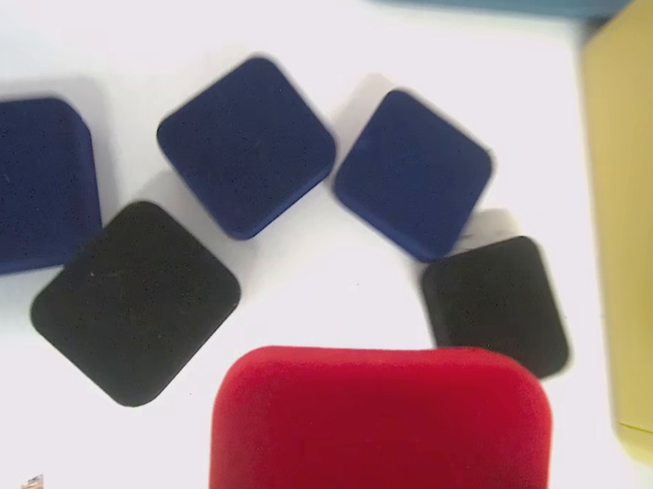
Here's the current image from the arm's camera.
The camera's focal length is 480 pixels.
| further back: the spot at (471, 105) or the spot at (295, 440) | the spot at (471, 105) |
| the spot at (404, 279) z distance from camera | 22 cm |
| the spot at (191, 462) → the spot at (404, 279) length | 12 cm |
| closest to lens, the spot at (191, 462) or the spot at (565, 259) | the spot at (191, 462) |
| the spot at (490, 18) z-depth | 25 cm |
| camera range to the spot at (310, 1) | 24 cm |
